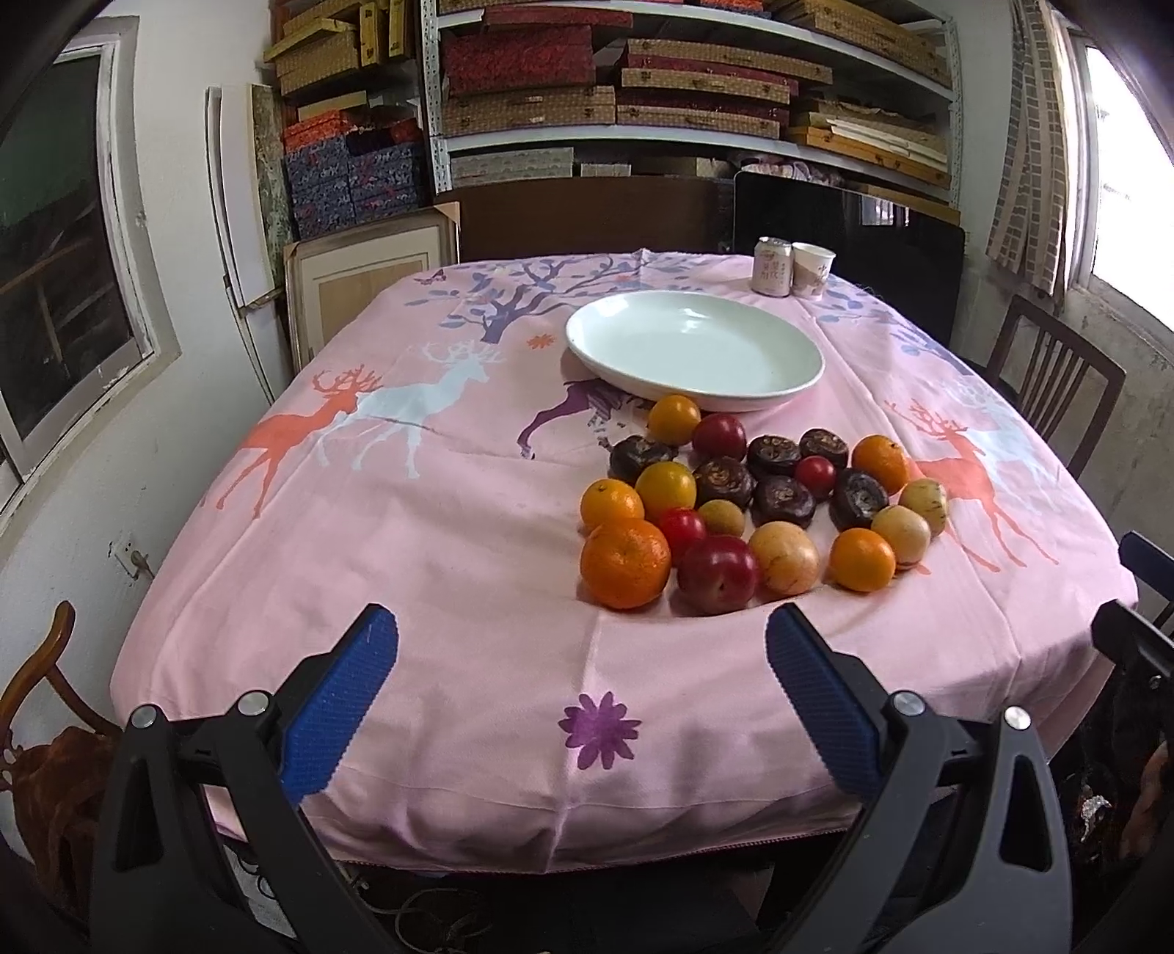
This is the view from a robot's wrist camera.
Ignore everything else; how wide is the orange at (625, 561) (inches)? 1.7
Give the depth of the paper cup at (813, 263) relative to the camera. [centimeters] 57.7
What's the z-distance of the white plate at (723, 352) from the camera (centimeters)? 44.1
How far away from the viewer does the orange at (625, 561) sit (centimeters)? 20.8
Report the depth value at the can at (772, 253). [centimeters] 58.5
